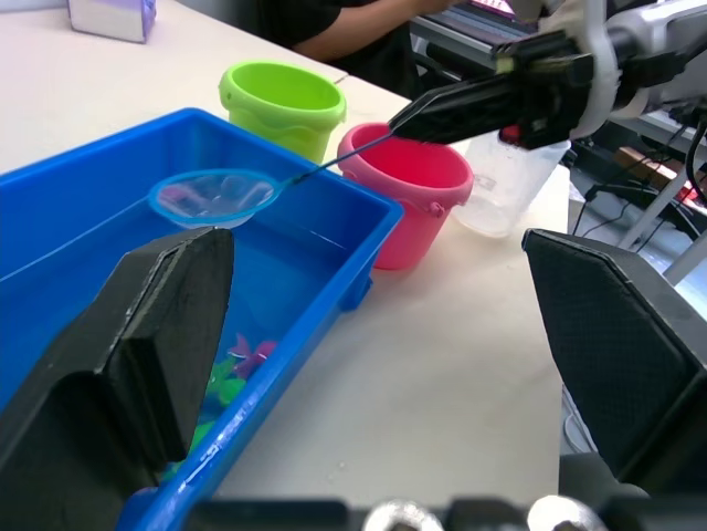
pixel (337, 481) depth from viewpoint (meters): 0.222
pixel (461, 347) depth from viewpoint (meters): 0.325
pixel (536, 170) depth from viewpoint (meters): 0.425
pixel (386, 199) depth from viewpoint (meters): 0.311
